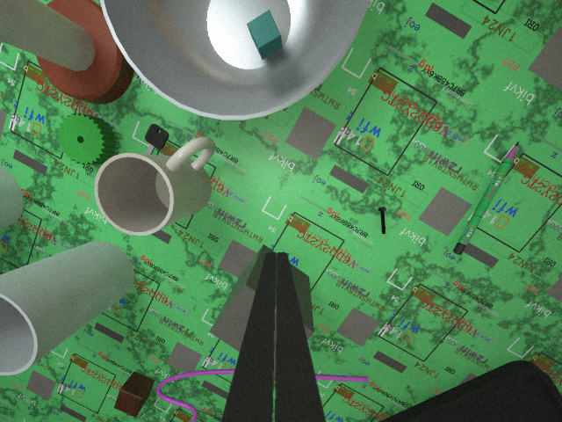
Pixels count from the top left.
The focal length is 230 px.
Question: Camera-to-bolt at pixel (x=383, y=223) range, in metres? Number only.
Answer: 0.240

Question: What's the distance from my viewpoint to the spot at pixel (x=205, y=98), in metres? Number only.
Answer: 0.203

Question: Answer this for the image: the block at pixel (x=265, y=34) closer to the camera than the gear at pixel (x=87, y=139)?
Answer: yes

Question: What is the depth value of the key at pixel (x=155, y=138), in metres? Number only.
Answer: 0.243

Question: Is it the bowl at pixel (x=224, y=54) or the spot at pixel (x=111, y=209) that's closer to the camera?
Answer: spot at pixel (x=111, y=209)

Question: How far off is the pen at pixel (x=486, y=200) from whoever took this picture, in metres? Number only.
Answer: 0.225

